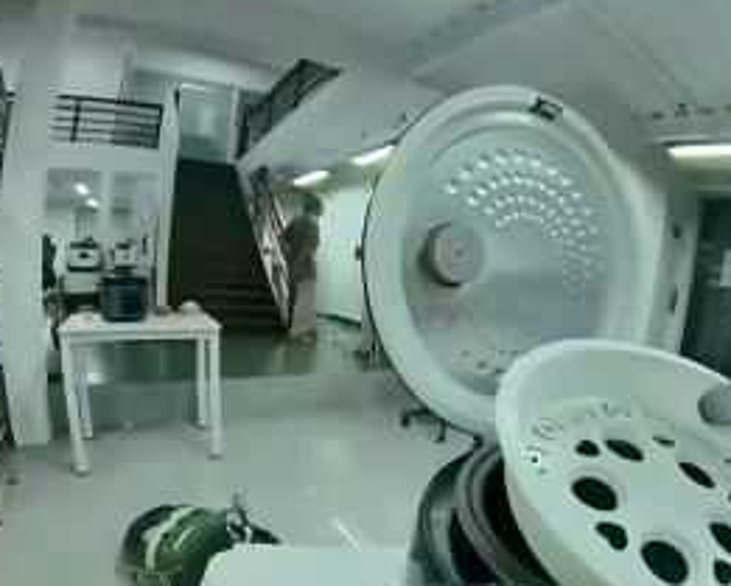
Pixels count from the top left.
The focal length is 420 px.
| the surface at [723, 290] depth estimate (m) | 3.88 |
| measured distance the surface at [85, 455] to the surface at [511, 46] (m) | 3.70 |
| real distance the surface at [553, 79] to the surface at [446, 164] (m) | 3.63 |
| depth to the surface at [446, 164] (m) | 0.28 |
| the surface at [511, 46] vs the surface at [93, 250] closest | surface at [511, 46] |
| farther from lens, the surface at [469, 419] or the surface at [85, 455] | surface at [85, 455] |
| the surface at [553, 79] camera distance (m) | 3.17 |
